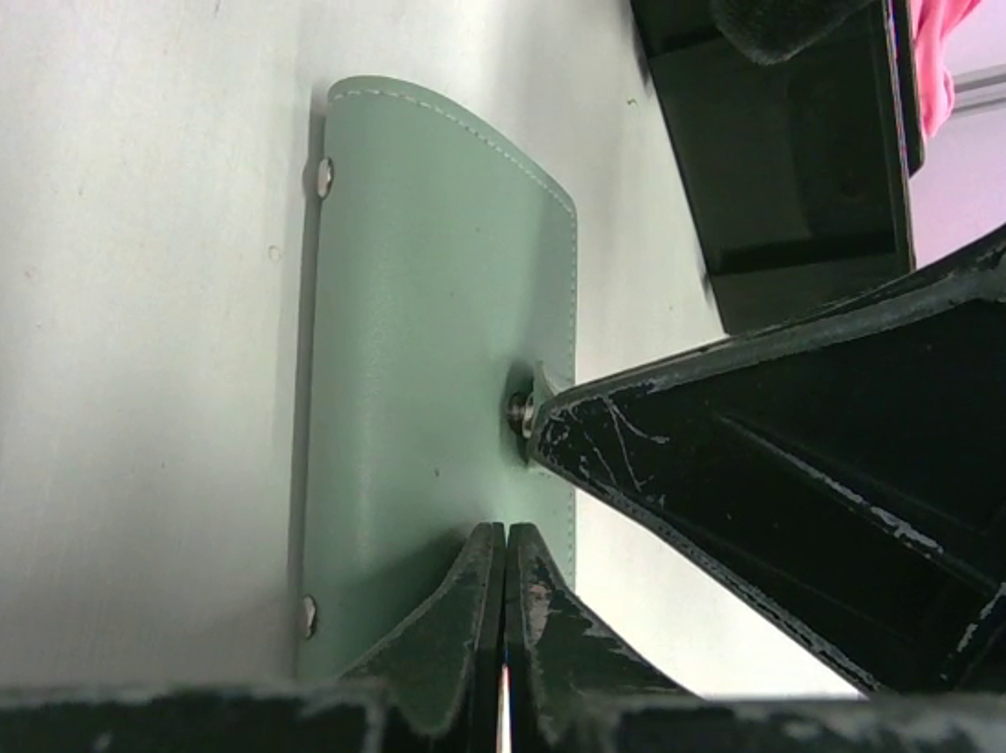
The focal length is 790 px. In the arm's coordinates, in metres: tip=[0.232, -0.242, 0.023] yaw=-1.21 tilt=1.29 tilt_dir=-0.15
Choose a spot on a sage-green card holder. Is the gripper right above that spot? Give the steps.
Sage-green card holder: at (448, 257)
Spot straight below the gripper: (506, 541)
Gap right in the picture ~ -0.017 m
Gap up in the picture ~ 0.051 m
Picture right, in the arm's axes = (cos(yaw), sin(yaw)) = (cos(-1.21), sin(-1.21)) = (0.353, -0.936)
Picture up, in the arm's axes = (-sin(yaw), cos(yaw)) = (0.936, 0.353)
Move = gap right * picture right + gap up * picture up = -0.017 * (0.353, -0.936) + 0.051 * (0.936, 0.353) = (0.042, 0.034) m
Target = tip + move = (0.232, -0.242) + (0.042, 0.034) = (0.274, -0.208) m
Distance to move = sqrt(0.042**2 + 0.034**2) = 0.054 m
Lined up (within 0.02 m)? 0.054 >= 0.02, so no
